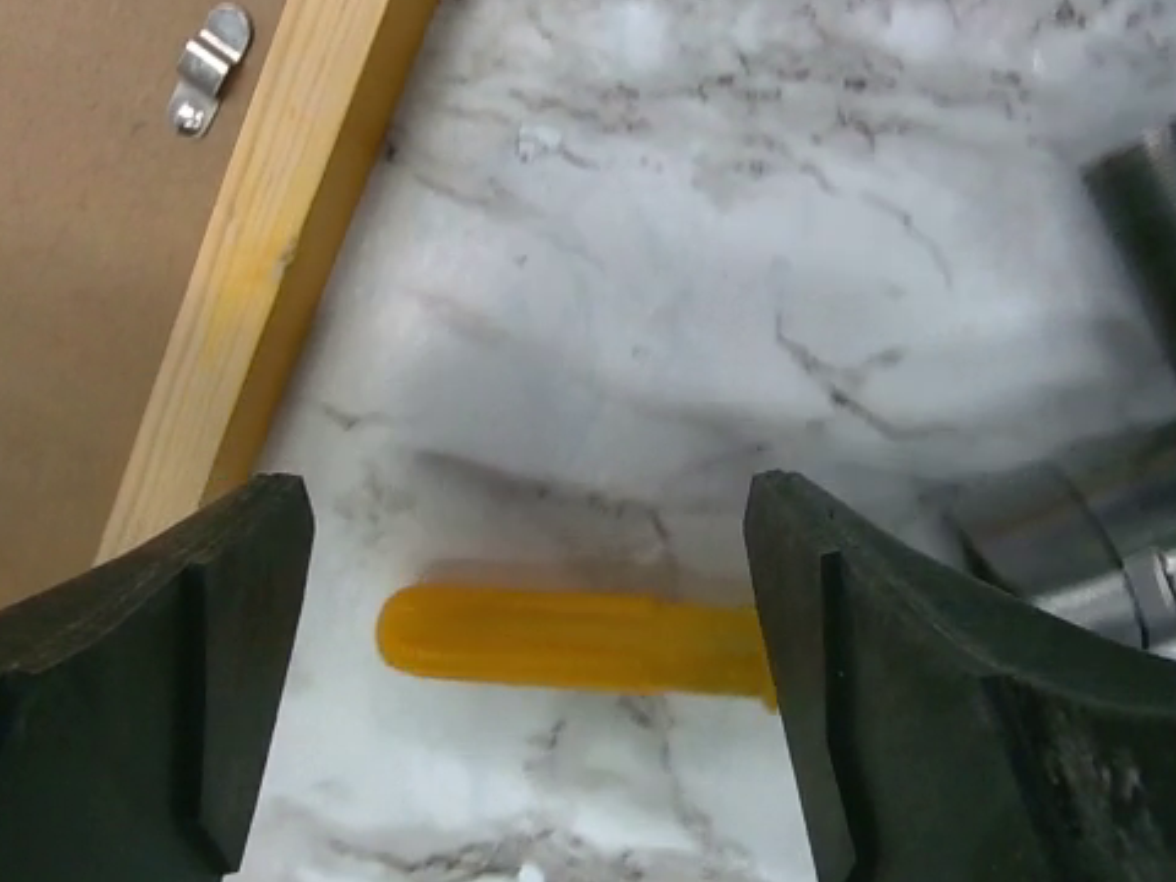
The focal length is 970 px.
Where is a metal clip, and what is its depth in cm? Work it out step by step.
Location: (221, 45)
Edges: (175, 129), (238, 7)
Size in pixels = √((238 − 175)² + (129 − 7)²) = 137 px
Real size ≈ 2.3 cm
Distance from the camera = focal length × real size ÷ size in pixels = 970 × 2.3 ÷ 137 = 16.3 cm
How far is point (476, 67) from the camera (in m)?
0.15
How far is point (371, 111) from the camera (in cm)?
15.2
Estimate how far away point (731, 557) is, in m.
0.17
